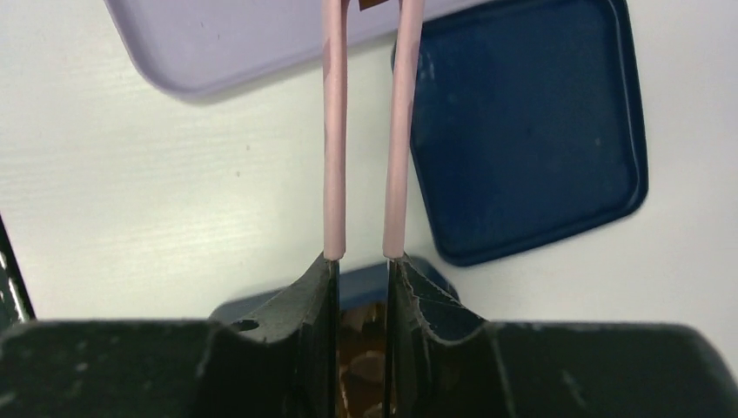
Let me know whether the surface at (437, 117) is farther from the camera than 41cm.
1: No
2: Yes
1
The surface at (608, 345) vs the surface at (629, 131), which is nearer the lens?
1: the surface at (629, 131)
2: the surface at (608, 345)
2
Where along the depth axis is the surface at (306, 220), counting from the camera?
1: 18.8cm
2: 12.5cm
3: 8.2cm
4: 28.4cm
4
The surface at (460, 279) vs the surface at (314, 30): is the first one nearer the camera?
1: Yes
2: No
2
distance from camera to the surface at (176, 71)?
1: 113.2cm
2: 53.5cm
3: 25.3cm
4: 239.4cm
3
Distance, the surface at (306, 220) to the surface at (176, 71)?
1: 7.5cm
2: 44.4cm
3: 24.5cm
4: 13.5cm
4
